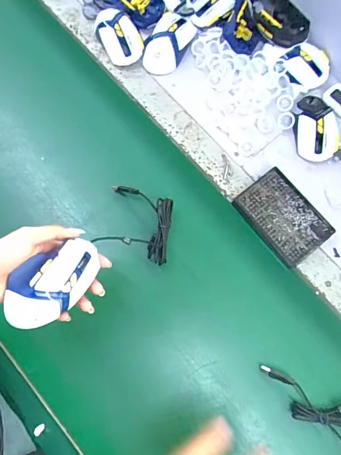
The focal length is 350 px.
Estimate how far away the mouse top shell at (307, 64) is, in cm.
59.6
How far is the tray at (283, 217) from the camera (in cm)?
55.4
